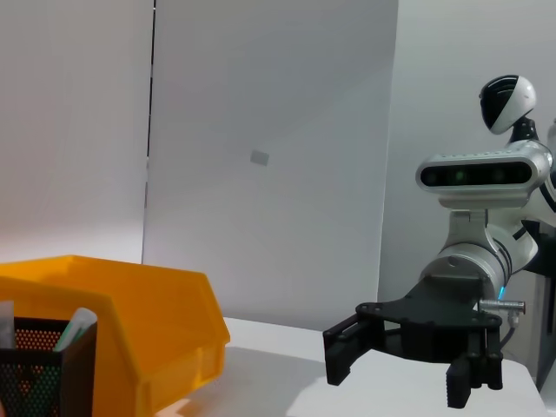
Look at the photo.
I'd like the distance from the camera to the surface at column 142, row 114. ~87.7 cm
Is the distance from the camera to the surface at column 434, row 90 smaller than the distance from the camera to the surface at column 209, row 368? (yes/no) no
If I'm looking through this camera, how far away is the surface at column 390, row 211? ~266.9 cm
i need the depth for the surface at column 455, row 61 ~258.4 cm
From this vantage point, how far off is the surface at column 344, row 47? ~81.3 cm
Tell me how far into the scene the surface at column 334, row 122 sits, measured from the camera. ~81.9 cm
